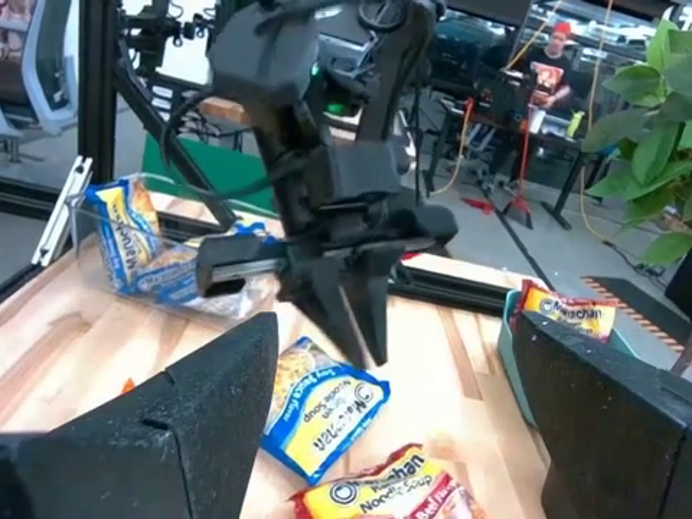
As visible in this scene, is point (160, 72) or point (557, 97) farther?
point (557, 97)

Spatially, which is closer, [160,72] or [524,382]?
[524,382]

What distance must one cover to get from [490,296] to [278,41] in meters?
0.591

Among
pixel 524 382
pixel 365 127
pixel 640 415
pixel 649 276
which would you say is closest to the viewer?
pixel 640 415

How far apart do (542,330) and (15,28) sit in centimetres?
270.7

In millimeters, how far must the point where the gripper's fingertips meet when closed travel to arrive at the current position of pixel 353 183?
176

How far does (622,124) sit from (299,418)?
34.5 centimetres

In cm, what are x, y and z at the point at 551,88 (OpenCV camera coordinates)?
(168.5, -140.0, 377.3)

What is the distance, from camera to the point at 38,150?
257.6 centimetres

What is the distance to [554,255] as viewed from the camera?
3466mm

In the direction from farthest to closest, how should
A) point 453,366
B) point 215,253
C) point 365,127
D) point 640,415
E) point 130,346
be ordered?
1. point 453,366
2. point 130,346
3. point 365,127
4. point 215,253
5. point 640,415

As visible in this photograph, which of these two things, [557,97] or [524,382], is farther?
[557,97]

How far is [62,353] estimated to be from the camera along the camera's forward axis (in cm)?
46.2

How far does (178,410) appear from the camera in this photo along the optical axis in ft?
0.211

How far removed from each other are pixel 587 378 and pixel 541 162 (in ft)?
14.374

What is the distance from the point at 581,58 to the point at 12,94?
3856 millimetres

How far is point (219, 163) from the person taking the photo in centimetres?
156.0

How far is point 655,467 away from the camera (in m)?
0.062

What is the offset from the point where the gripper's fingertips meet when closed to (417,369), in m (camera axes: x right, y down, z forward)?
(0.072, 0.115, 0.459)

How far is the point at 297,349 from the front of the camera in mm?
501

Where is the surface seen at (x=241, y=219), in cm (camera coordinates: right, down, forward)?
(-14.4, -5.5, 65.6)

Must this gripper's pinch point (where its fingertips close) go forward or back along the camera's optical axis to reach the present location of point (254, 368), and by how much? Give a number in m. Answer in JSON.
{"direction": "back", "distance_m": 0.020}

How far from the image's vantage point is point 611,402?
0.232 ft

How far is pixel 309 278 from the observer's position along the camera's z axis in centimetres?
29.4

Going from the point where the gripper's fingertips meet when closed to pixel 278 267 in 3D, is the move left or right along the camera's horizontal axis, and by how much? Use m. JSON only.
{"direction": "left", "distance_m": 0.058}

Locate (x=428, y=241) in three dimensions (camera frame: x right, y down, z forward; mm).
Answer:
(61, -13, 343)

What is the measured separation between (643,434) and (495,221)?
13.232 feet
